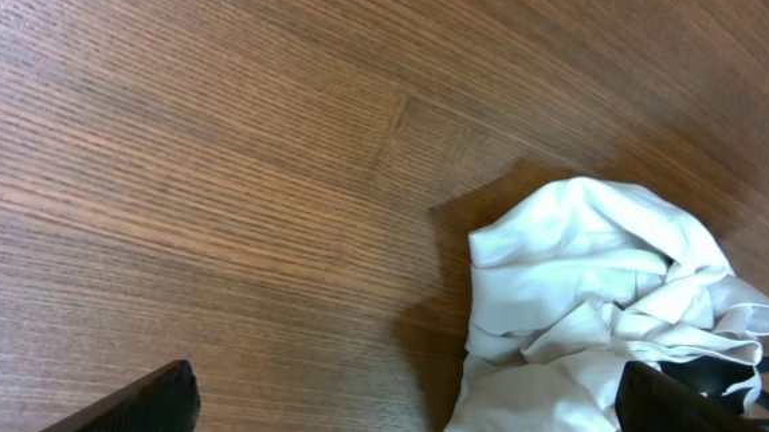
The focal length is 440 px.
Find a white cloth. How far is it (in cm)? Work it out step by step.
Pixel: (608, 287)
Edges: (471, 317), (762, 355)
Size in pixels = sqrt((762 - 471)^2 + (355 - 317)^2) = 293 px
Physical size: about 15.3 cm
Distance = focal length * physical size / size in pixels = 440 * 15.3 / 293 = 23.0 cm
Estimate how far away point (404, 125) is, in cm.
19.6
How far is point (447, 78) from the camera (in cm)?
19.8
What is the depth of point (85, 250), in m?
0.164
